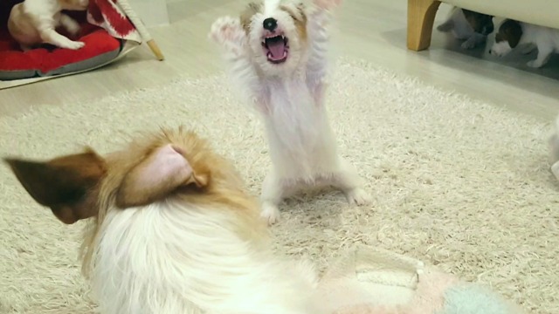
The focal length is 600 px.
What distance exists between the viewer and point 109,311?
2.27 feet

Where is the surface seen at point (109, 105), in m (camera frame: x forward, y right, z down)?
(2.28, -0.65, -0.20)

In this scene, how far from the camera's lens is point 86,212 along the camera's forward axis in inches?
27.7

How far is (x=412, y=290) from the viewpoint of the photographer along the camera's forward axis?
1202mm

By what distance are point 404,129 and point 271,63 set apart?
0.70 metres

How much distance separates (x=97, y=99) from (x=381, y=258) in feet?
4.89

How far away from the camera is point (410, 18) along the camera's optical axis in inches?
106

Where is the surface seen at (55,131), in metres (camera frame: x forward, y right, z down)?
(2.07, -0.78, -0.09)

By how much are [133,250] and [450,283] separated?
74 centimetres

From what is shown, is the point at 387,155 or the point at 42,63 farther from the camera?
the point at 42,63

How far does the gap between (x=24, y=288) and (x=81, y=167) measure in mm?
727

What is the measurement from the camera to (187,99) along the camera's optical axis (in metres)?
2.29

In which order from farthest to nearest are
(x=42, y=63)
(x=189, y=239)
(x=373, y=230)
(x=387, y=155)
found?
(x=42, y=63), (x=387, y=155), (x=373, y=230), (x=189, y=239)

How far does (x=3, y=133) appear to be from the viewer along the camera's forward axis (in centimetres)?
208

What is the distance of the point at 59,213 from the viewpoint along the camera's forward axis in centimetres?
69

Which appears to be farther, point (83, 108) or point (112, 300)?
point (83, 108)

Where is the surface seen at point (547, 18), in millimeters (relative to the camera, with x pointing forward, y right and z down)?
(2119, 952, -492)

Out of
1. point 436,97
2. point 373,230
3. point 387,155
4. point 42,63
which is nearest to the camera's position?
point 373,230

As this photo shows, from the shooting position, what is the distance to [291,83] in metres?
1.38

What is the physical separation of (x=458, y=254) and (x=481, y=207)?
8.1 inches

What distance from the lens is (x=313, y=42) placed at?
1376 millimetres

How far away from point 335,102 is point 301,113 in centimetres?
80

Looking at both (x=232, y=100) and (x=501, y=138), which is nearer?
(x=501, y=138)
